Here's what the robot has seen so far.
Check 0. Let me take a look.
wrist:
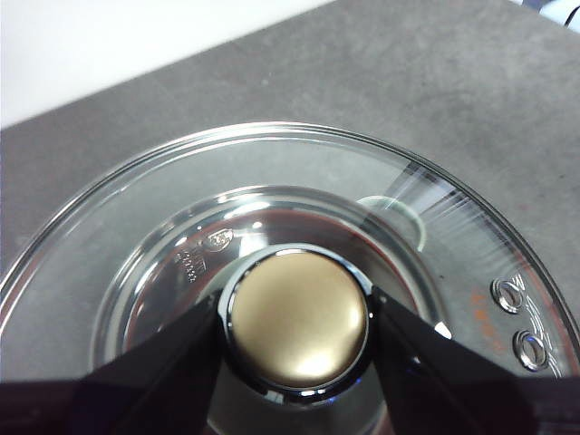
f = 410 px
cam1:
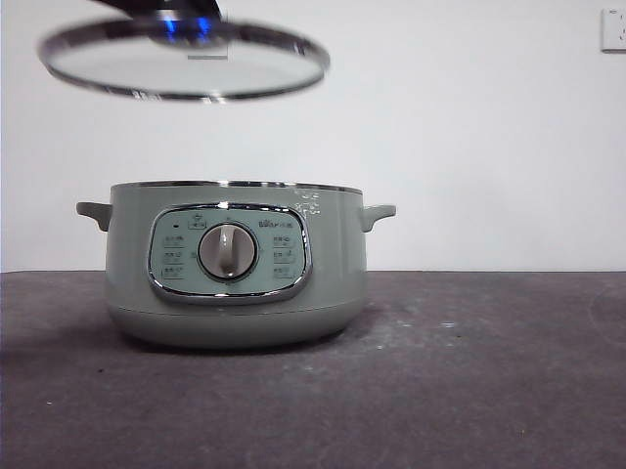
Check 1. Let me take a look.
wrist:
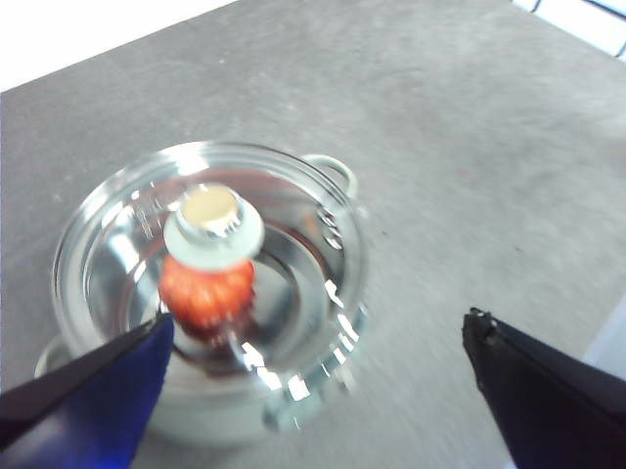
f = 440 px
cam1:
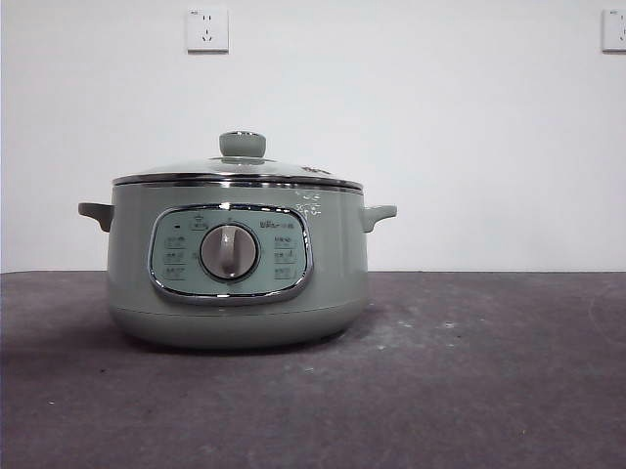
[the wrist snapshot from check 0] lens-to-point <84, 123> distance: 23.4 in
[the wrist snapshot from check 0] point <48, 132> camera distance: 23.0 in
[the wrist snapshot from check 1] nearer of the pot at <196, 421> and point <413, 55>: the pot at <196, 421>
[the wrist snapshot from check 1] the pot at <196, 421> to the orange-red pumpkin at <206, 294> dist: 3.9 in
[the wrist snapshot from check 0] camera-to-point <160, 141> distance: 22.5 in
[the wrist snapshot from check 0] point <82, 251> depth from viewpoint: 7.4 in
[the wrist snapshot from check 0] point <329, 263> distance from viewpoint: 4.8 in
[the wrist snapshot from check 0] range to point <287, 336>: 4.3 in
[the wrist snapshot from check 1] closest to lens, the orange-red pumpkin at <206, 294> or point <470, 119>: the orange-red pumpkin at <206, 294>
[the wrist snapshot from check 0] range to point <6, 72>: 21.2 in
